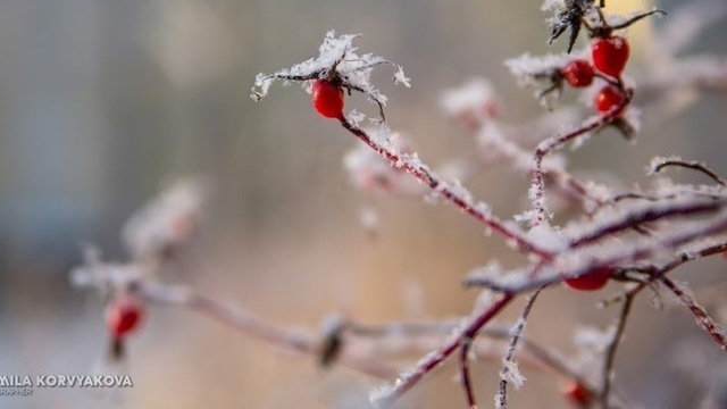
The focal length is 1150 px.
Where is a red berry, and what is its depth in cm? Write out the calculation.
Pixel: (590, 280)
Edges: (567, 285), (610, 274)
Span in pixels = sqrt((610 - 567)^2 + (285 - 274)^2) = 44 px
True span: about 1.2 cm
Distance from the camera = focal length * true span / span in pixels = 1150 * 1.2 / 44 = 31.4 cm
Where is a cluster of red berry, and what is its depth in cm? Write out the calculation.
Pixel: (602, 64)
Edges: (596, 110), (612, 36)
Span in pixels = sqrt((612 - 596)^2 + (110 - 36)^2) = 76 px
True span: about 2.3 cm
Distance from the camera = focal length * true span / span in pixels = 1150 * 2.3 / 76 = 34.8 cm
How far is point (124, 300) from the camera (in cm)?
48.7
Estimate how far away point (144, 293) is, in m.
0.48
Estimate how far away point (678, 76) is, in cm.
50.2
